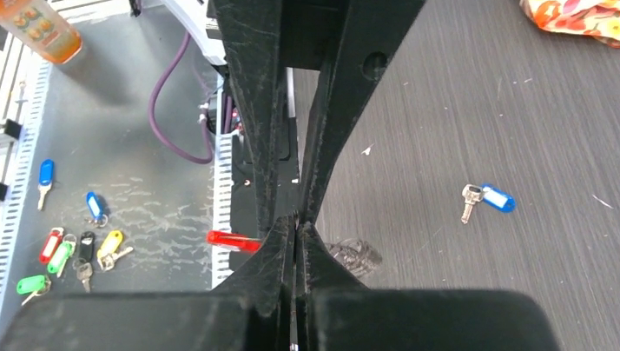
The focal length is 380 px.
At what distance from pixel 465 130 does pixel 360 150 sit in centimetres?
14.5

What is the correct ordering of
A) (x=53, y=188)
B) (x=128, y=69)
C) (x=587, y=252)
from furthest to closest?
(x=128, y=69) → (x=53, y=188) → (x=587, y=252)

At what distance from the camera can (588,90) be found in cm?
50.9

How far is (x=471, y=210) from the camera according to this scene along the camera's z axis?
0.481 m

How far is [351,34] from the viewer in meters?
0.111

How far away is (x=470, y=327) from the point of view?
3.3 cm

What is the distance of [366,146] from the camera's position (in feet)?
1.761

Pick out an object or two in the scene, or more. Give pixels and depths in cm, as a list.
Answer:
- blue-headed metal key [486,199]: 48.0 cm
- dark desk [505,126]: 51.2 cm

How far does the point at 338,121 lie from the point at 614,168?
0.500 meters

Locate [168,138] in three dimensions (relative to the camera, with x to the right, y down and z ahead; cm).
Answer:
(-22.8, -5.9, 59.9)

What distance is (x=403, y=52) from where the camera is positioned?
58.0 cm

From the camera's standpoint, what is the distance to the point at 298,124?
0.569 meters

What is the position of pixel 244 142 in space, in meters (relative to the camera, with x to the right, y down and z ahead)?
(-0.099, -0.049, 0.565)

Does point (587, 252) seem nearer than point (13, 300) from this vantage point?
Yes

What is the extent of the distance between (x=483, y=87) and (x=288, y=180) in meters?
0.306

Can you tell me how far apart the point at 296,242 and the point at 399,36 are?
7.0cm

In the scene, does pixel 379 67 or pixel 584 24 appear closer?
pixel 379 67

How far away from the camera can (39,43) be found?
63.6 cm
